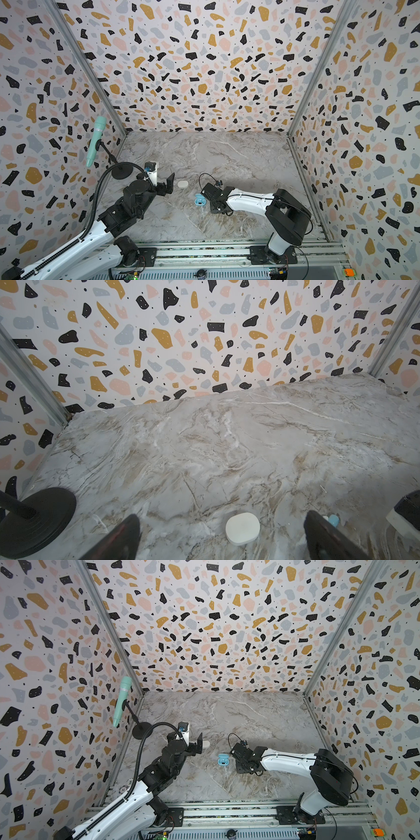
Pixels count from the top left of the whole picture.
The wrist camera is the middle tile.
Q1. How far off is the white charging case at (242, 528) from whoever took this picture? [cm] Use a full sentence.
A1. From the lens, the white charging case at (242, 528) is about 28cm away.

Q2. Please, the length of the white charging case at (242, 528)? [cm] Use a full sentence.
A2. The estimated length of the white charging case at (242, 528) is 6cm.

